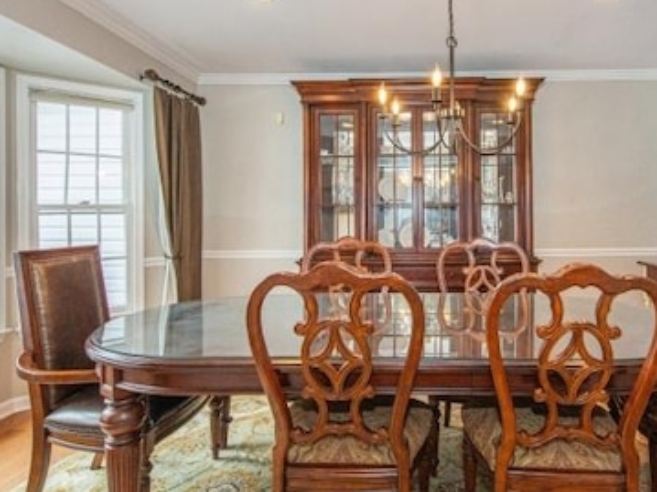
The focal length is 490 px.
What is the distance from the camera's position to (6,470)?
2.55m

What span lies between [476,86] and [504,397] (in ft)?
8.54

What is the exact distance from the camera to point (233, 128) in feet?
13.3

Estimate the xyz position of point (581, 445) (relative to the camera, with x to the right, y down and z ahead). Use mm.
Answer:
(760, 595, 1398)

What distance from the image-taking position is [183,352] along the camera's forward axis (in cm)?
165

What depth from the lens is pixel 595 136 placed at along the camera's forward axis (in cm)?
356

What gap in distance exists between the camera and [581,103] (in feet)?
11.7

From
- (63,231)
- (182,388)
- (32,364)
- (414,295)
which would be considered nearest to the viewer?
(414,295)

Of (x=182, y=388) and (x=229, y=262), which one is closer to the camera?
(x=182, y=388)

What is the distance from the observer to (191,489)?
225cm

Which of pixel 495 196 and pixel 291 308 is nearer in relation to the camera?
pixel 291 308

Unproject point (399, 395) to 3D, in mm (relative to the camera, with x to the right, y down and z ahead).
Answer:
(212, 422, 1392)

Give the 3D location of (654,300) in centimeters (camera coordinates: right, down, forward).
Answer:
(86, 14, 118)

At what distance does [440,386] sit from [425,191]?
7.53ft

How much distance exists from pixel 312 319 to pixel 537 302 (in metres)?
1.36

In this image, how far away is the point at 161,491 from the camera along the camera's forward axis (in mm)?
2254

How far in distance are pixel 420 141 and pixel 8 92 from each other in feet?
8.49

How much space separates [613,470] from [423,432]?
1.93ft

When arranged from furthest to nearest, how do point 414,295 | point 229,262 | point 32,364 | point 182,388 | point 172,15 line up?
point 229,262
point 172,15
point 32,364
point 182,388
point 414,295

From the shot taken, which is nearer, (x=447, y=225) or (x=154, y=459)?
(x=154, y=459)

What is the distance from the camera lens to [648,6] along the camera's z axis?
2390mm

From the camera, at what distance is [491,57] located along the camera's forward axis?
3.31 m

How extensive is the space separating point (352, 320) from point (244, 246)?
287 centimetres
